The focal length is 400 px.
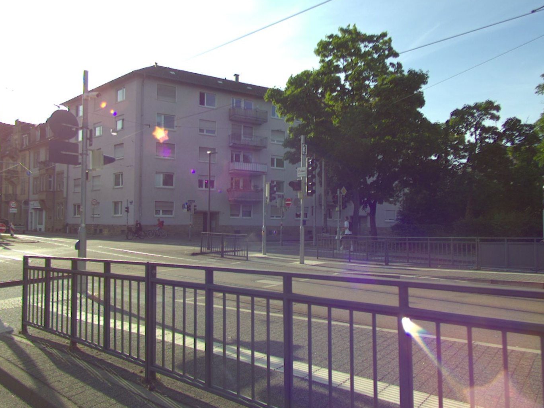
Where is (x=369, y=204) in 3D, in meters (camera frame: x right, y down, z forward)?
(6.96, 0.02, 29.18)

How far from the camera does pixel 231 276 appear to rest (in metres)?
11.9

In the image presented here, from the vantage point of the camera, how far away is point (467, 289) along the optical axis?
32.2 feet

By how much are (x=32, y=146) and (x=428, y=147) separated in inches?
2130

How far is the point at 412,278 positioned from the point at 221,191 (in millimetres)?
33109

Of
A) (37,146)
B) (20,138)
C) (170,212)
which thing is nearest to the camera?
(170,212)

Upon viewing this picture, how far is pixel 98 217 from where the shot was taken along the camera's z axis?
41.6 meters

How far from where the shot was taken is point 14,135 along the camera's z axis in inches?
2313

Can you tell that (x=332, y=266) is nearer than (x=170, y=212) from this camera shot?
Yes

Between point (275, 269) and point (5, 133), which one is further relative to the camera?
point (5, 133)

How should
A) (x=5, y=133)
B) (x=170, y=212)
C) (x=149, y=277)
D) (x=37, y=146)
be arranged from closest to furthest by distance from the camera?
(x=149, y=277)
(x=170, y=212)
(x=37, y=146)
(x=5, y=133)

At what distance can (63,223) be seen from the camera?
1846 inches

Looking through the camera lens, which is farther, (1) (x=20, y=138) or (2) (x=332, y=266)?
(1) (x=20, y=138)

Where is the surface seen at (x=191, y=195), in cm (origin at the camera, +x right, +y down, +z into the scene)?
(-837, -84, 4075)

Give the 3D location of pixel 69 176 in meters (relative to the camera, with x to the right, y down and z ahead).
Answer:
(-24.47, -3.15, 46.40)

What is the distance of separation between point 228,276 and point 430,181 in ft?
67.8

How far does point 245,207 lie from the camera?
44088mm

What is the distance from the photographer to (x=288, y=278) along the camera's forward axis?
11445mm

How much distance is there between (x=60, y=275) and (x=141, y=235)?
25840 millimetres

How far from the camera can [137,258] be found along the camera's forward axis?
57.8ft

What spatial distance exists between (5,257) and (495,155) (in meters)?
24.9

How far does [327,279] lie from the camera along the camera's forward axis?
1145cm

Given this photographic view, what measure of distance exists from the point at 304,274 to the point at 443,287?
3.97 m
